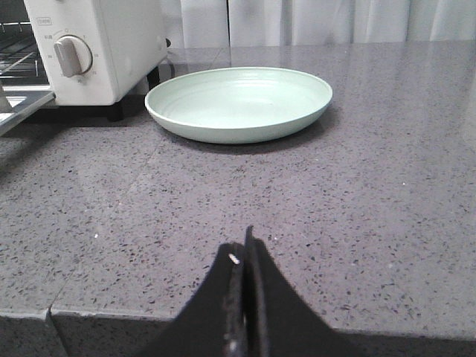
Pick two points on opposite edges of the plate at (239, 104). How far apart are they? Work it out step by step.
Real size: about 18.1 cm
Edges: (148, 111), (330, 99)
Apparent size = sqrt((330 - 148)^2 + (111 - 99)^2) = 182 px
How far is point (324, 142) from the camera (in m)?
0.340
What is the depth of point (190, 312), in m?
0.076
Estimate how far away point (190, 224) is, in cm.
24.5
